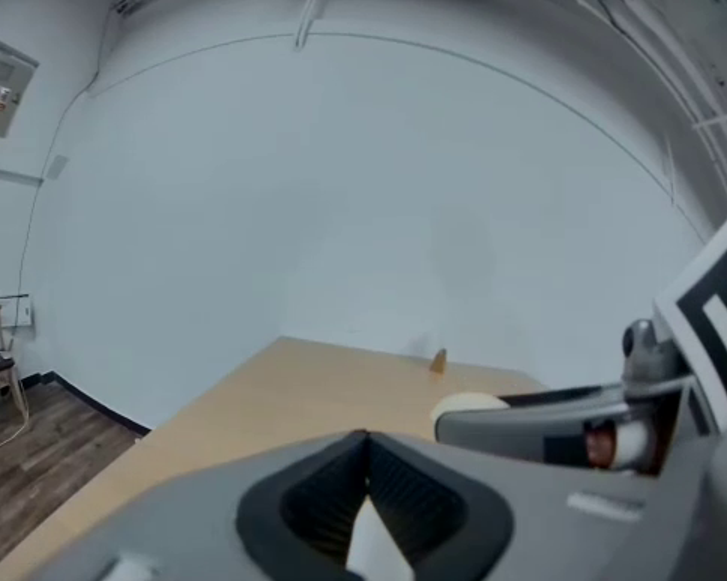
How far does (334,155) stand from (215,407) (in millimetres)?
812

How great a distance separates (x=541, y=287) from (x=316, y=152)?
99.2 centimetres

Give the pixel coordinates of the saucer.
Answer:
(382, 572)

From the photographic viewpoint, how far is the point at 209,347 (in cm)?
74.0

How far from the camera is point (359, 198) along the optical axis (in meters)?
0.754

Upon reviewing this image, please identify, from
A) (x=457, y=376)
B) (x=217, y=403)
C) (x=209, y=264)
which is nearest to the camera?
(x=217, y=403)

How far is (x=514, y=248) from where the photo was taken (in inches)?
30.83

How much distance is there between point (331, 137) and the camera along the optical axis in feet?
2.432

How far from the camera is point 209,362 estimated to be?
74.2cm

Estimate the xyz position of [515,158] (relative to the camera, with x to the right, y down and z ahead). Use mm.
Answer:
(607, -546, 771)

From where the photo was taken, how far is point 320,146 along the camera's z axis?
74.1 centimetres

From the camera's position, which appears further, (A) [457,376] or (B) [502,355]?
(B) [502,355]

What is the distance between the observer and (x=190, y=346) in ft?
2.414

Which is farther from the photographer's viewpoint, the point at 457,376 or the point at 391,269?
the point at 391,269

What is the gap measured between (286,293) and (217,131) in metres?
0.717

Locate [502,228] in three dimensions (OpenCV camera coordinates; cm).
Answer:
(51.6, -24.0, 77.9)

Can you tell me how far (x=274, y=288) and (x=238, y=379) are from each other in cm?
38.9

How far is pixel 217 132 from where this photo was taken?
2.354 ft
